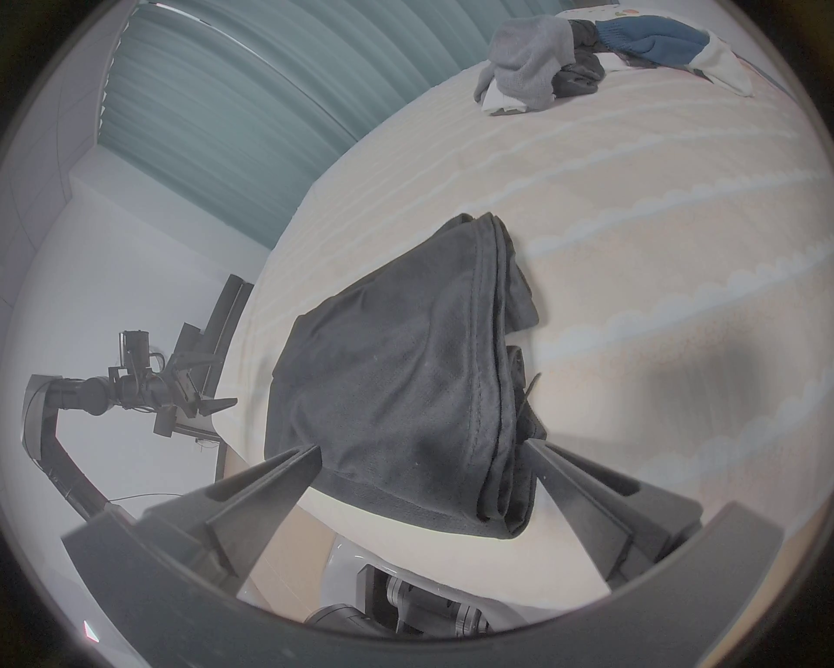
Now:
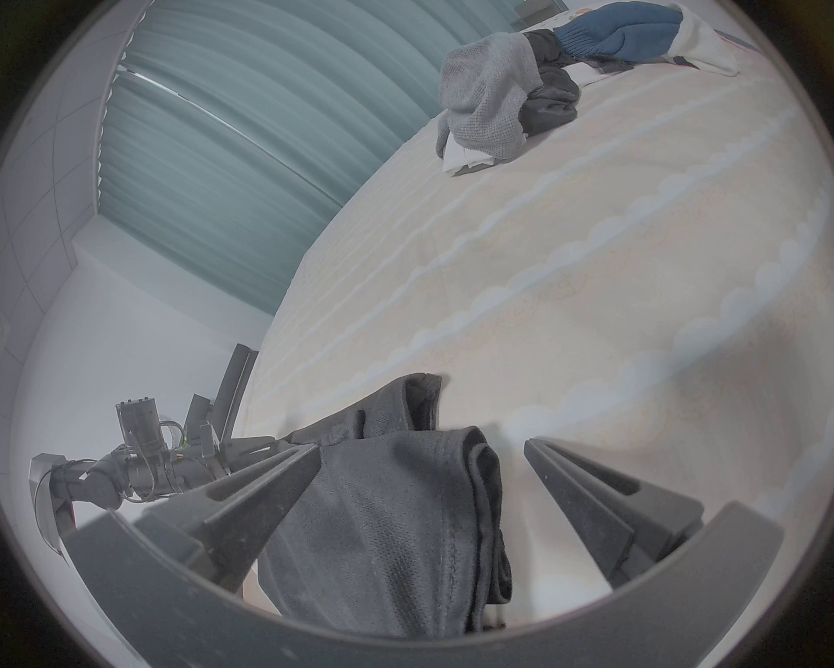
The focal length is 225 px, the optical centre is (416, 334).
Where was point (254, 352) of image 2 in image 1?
[248, 284]
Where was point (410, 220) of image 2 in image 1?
[447, 143]
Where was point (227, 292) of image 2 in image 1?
[225, 221]
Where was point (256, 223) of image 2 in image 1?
[264, 151]
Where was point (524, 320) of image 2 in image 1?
[542, 193]
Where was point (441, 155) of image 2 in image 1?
[478, 99]
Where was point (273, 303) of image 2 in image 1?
[272, 234]
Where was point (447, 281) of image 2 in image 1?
[485, 176]
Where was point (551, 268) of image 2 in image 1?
[561, 169]
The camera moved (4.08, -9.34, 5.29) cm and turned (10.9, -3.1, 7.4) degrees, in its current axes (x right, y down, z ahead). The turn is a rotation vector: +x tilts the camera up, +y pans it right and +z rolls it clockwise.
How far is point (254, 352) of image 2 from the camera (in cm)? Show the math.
Same point in image 1: (248, 284)
Lens distortion: too large to triangulate
Depth ≈ 203.0 cm
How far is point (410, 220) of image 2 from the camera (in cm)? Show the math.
Same point in image 1: (447, 143)
Lens distortion: too large to triangulate
Depth ≈ 29.6 cm
